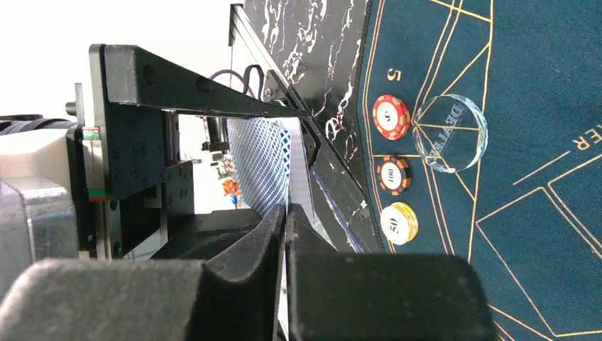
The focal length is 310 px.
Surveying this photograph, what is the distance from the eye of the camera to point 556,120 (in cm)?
18.4

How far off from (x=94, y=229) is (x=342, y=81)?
0.32m

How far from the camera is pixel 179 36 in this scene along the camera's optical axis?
0.66 meters

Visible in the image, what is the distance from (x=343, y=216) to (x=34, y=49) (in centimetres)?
63.8

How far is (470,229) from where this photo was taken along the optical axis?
0.25m

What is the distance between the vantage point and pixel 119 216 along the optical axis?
135mm

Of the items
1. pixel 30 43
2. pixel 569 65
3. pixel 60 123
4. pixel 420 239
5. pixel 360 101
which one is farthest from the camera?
pixel 30 43

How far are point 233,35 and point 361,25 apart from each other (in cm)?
47.9

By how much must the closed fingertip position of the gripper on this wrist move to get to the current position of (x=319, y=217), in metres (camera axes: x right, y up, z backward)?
(0.036, -0.053, -0.348)

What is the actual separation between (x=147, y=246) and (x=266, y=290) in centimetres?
12.8

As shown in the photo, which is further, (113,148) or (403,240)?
(403,240)

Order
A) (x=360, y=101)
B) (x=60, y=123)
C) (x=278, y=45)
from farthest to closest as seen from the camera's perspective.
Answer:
(x=278, y=45) → (x=360, y=101) → (x=60, y=123)

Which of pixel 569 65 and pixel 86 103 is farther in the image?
pixel 569 65

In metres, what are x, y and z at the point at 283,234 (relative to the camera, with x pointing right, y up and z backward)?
(-0.007, -0.025, -0.124)

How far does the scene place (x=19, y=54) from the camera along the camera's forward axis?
56.1 cm

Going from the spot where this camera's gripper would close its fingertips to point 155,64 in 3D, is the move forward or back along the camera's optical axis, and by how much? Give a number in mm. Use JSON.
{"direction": "back", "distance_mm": 24}

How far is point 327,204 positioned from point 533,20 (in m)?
0.33

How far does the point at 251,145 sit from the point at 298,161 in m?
0.04

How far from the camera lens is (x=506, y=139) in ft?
0.70

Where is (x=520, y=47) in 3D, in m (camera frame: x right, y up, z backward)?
(0.140, 0.080, -0.194)

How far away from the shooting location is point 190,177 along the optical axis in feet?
0.69

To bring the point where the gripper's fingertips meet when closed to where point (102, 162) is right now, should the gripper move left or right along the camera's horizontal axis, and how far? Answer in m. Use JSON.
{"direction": "left", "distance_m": 0.069}

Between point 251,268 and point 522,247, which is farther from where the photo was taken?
point 522,247

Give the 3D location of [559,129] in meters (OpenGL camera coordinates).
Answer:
(0.156, 0.027, -0.185)

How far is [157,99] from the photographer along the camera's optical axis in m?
0.13

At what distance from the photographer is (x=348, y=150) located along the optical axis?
15.46 inches

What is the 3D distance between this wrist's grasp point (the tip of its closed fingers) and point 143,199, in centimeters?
8.2
